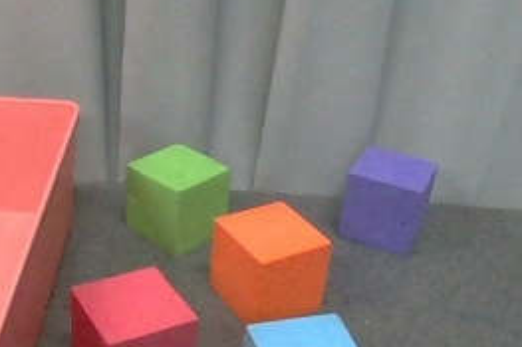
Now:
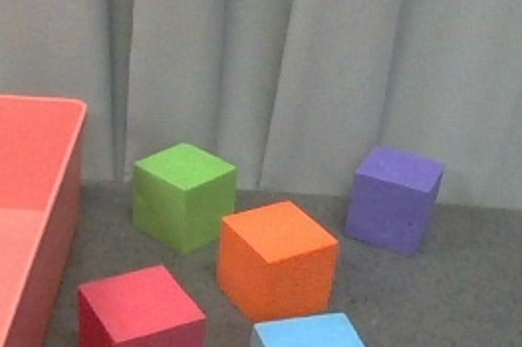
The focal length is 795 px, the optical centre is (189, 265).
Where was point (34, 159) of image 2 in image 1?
[27, 161]
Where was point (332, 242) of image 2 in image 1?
[325, 243]
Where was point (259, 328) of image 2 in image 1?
[251, 329]
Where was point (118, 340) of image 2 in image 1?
[110, 342]
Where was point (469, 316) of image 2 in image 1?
[462, 316]
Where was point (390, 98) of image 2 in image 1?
[383, 98]
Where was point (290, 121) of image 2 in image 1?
[283, 122]
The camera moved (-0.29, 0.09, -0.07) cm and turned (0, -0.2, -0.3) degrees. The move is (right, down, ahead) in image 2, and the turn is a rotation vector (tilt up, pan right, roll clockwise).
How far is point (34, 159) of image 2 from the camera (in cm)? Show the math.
In image 1: (27, 161)
Lens distortion: small
Without the rotation = (27, 161) rotated by (0, 0.2, 0.3) degrees = (30, 160)
Disparity in x = 30 − 34 = -4 px, too small to triangulate
Depth by eye ≈ 64.7 cm
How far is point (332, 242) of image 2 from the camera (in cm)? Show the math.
In image 1: (325, 243)
Lens distortion: small
Without the rotation = (325, 243) rotated by (0, 0.2, 0.3) degrees = (328, 244)
Disparity in x = 328 − 332 = -4 px, too small to triangulate
Depth by eye ≈ 55.2 cm
